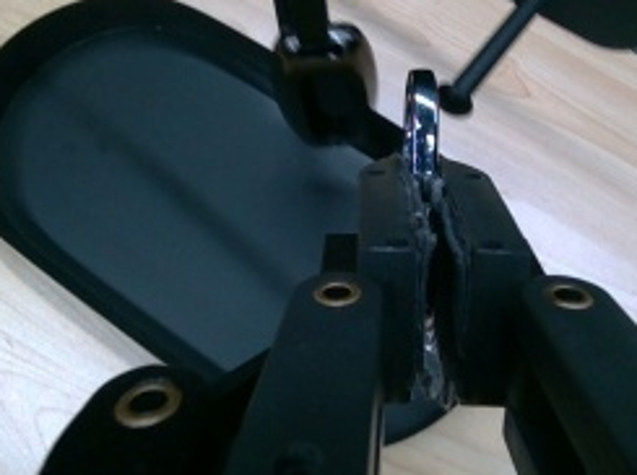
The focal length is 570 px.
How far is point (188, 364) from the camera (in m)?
0.270
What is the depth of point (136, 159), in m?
0.307
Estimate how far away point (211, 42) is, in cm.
32.5
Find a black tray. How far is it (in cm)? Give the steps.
Pixel: (141, 177)
Edge pixels: (65, 287), (251, 40)
Size in pixels = sqrt((251 - 65)**2 + (287 - 40)**2) = 309 px
True size ~ 16.2 cm
Distance = focal length * true size / size in pixels = 570 * 16.2 / 309 = 29.9 cm
